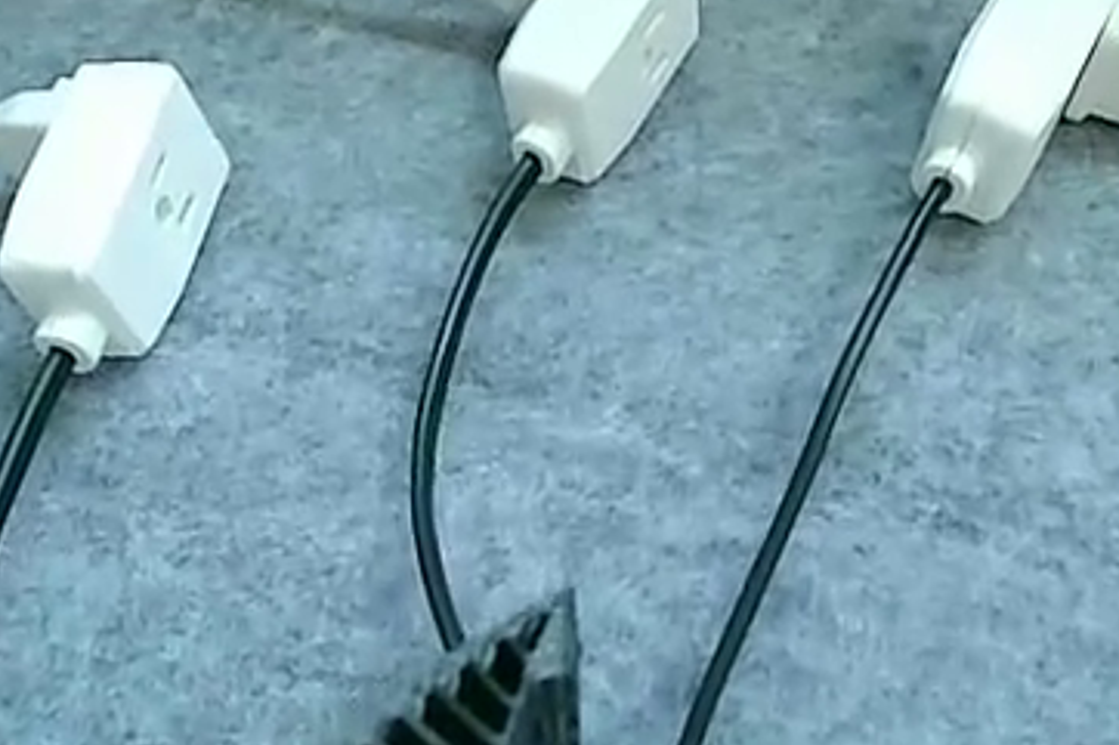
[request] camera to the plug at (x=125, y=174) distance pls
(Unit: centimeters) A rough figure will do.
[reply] 24
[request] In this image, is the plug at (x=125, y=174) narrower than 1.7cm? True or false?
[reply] false
